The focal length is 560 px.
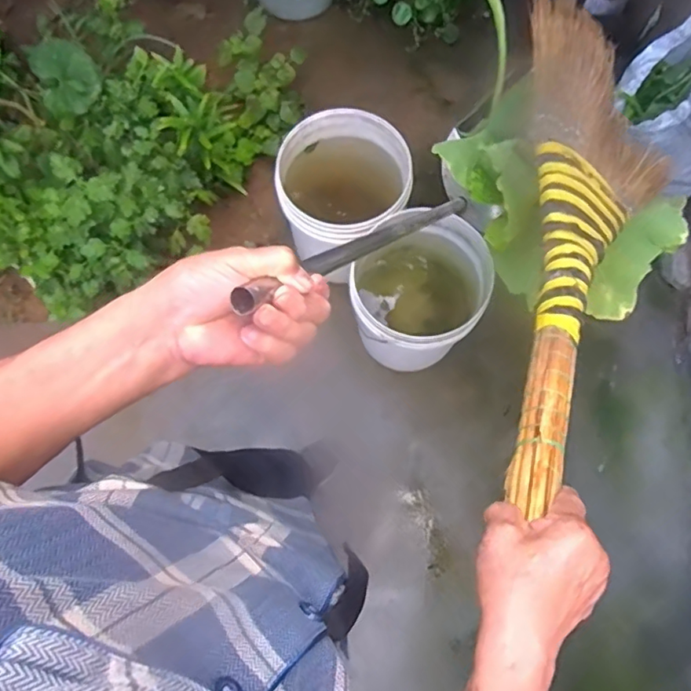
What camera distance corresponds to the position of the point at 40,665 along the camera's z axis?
193 mm

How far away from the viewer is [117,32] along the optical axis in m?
1.376

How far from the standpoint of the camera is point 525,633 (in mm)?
357

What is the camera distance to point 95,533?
29.0 centimetres

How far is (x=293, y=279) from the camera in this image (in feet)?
1.232

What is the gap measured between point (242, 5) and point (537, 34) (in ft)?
4.536

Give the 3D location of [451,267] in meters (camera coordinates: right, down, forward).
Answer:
(0.269, -0.199, 1.416)

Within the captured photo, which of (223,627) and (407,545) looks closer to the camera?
(223,627)

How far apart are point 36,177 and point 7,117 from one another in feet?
0.867

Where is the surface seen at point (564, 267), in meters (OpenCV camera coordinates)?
(0.234, -0.084, 0.595)

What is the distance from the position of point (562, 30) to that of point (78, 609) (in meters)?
0.814

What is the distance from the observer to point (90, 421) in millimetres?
382

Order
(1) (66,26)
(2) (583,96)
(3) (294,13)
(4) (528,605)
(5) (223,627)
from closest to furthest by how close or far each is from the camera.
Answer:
1. (5) (223,627)
2. (4) (528,605)
3. (2) (583,96)
4. (1) (66,26)
5. (3) (294,13)

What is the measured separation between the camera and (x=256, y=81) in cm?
153.2

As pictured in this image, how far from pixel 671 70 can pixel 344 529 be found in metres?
1.332

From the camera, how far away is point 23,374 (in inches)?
14.18

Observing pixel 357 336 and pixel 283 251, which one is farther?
pixel 357 336

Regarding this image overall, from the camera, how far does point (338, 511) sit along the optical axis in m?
1.436

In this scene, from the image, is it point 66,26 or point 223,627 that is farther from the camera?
point 66,26

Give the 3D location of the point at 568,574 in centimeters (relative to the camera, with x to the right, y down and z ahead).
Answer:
(14.9, 15.3, 37.2)

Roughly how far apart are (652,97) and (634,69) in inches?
4.06

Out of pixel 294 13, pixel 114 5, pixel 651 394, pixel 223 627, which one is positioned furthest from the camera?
pixel 294 13

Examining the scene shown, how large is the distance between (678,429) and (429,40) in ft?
4.522
